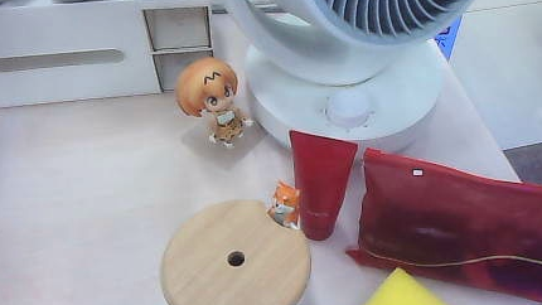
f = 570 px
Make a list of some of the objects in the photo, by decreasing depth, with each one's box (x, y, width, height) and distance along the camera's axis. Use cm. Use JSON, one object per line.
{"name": "orange-haired anime figurine", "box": [175, 57, 78, 90], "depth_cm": 50.3}
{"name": "red tube", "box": [290, 131, 67, 110], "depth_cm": 44.9}

